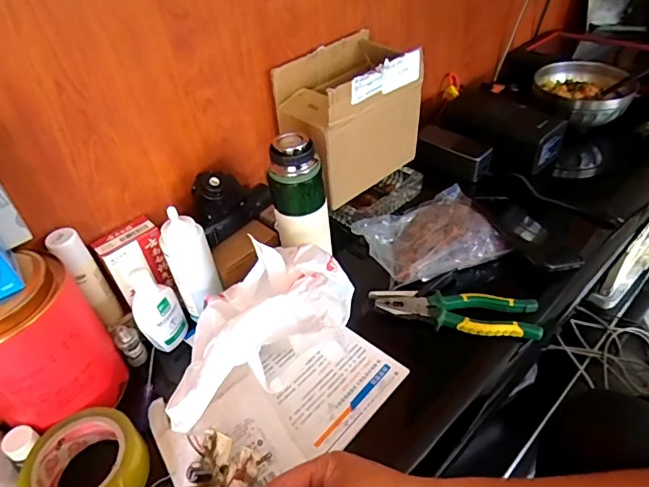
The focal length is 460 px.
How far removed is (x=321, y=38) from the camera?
0.661 metres

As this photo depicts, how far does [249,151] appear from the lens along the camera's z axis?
65.3cm

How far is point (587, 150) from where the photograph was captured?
86.5 cm

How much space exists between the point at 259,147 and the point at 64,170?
0.260 metres

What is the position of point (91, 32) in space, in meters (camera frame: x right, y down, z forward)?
(-0.231, -0.209, 0.457)

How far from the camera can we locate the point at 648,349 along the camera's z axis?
0.925 m

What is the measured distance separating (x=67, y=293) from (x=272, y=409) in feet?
0.799

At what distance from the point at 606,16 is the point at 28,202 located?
1.247m

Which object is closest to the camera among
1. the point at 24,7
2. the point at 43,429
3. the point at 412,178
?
the point at 24,7

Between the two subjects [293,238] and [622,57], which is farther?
[622,57]

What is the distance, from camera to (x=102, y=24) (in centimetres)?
46.1

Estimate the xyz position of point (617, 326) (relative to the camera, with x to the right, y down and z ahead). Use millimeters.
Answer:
(584, 166, 919)

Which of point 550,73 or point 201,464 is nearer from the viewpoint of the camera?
point 201,464

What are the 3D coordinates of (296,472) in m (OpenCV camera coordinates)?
(-0.021, 0.174, 0.351)

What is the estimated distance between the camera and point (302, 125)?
616mm

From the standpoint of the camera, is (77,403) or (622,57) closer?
(77,403)

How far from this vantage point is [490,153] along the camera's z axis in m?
0.740

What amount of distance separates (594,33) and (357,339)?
0.962 m

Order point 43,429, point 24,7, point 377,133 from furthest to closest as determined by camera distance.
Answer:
point 377,133
point 43,429
point 24,7

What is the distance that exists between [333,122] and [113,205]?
288 millimetres

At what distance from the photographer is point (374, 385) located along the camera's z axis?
0.511m

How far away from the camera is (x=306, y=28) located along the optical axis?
633mm

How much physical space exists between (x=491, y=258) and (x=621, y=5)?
2.773 ft
